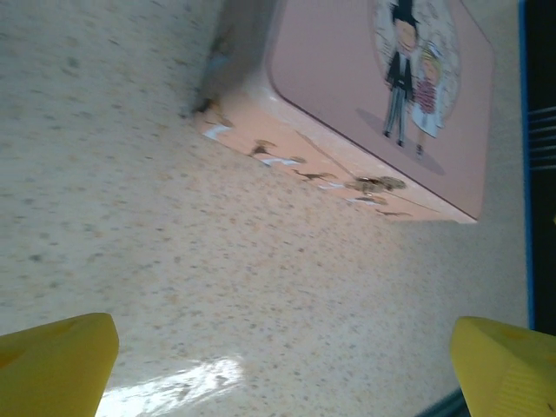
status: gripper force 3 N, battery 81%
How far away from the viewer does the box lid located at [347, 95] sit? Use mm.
About 188 mm

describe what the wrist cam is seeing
A pink case with a cartoon picture on its lid sits on a speckled, light-coloured surface, with yellow gripper fingers at the lower corners and a dark object with a blue edge at the right.

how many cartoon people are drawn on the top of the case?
There are two cartoon people on it.

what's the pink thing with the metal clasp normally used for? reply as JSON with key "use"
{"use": "storing or carrying small items"}

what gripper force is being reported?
The reported gripper force is 3 N.

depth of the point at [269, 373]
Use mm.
About 252 mm

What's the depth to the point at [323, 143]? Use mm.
About 195 mm

